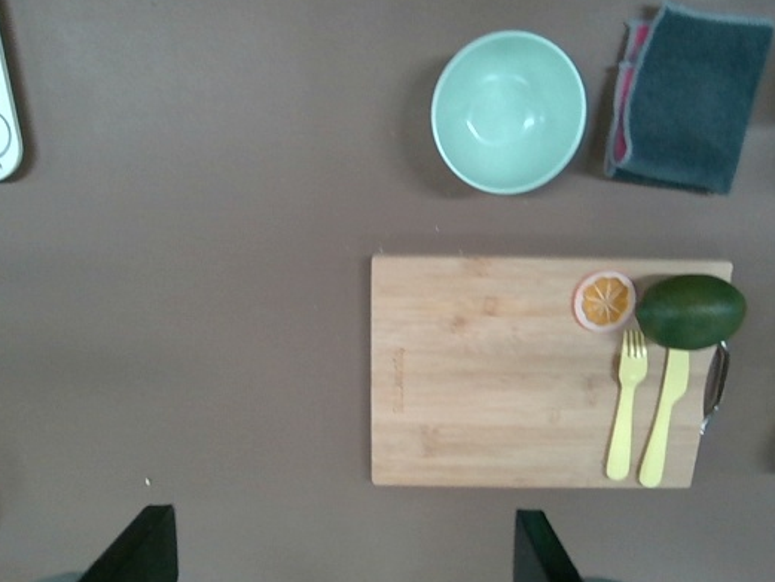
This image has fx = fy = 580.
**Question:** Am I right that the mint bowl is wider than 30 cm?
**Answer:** no

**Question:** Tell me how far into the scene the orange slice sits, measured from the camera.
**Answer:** about 52.5 cm

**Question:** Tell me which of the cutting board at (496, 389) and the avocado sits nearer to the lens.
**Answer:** the avocado

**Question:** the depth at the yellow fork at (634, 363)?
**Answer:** about 53.9 cm

